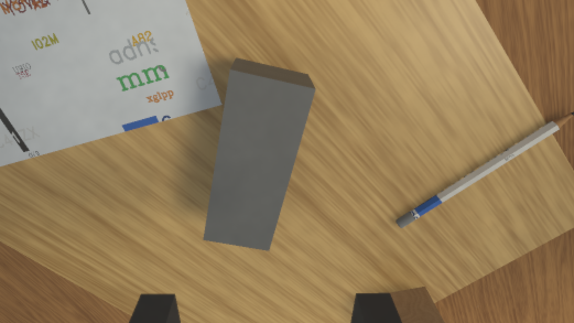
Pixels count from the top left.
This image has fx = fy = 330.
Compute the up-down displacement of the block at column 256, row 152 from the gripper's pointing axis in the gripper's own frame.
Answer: Up: 1.5 centimetres.
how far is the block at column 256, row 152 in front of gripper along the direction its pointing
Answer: 10.7 centimetres.
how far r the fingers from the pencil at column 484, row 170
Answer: 21.4 centimetres.
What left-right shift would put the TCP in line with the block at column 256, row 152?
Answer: Left: 0.6 centimetres.
